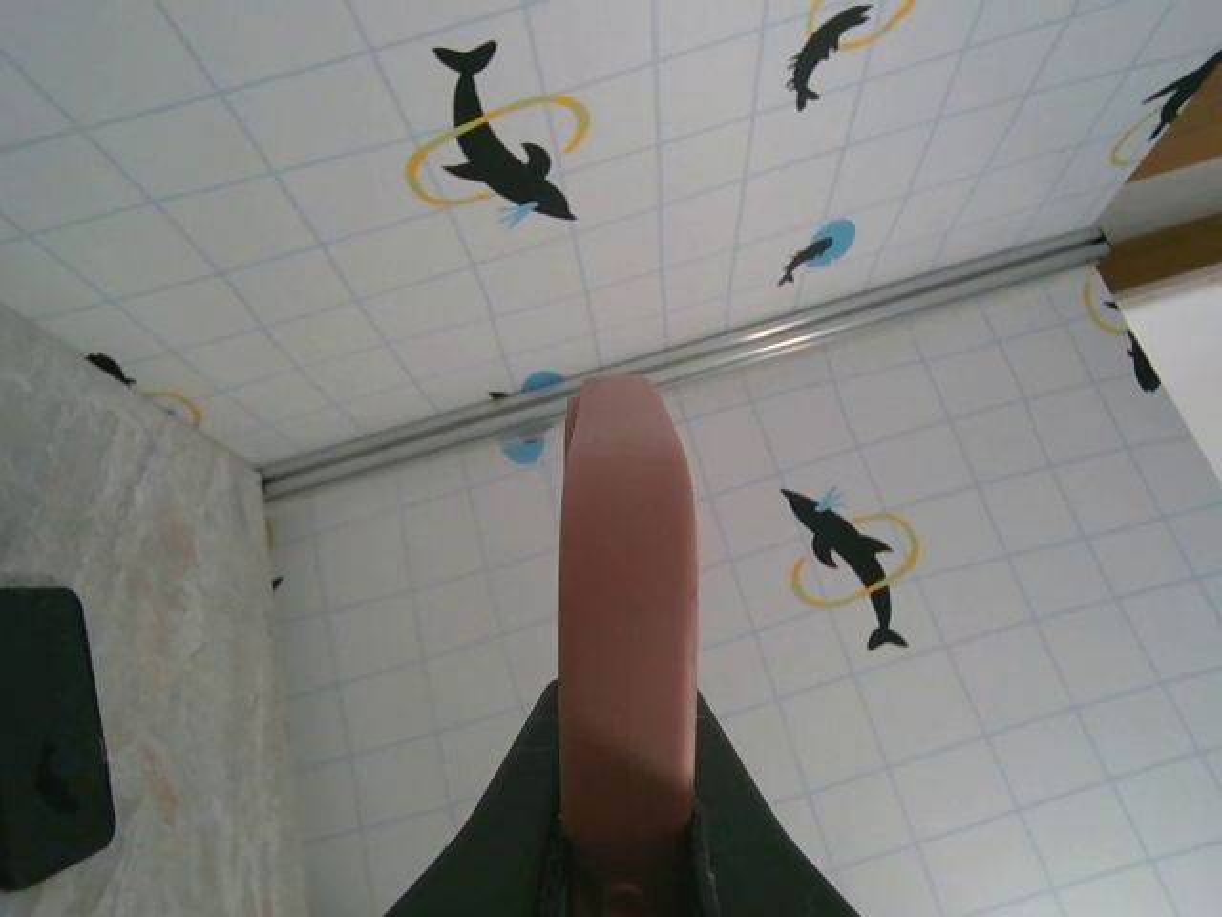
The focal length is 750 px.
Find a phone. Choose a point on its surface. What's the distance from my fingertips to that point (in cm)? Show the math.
Where the fingertips would meet: pixel (619, 719), depth ≈ 9.6 cm
Phone: pixel (58, 803), depth ≈ 39.2 cm
Ahead = object depth - fingertip depth = 39.2 - 9.6 = 29.6 cm
Right of the fingertips ≈ -29.3 cm
Down from the fingertips ≈ 14.7 cm
Total distance = √(ahead² + right² + down²) = √(29.6² + (-29.3)² + 14.7²) = 44.2 cm
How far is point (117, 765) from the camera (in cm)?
45.4
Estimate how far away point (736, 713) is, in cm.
71.2
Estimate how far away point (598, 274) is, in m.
0.659
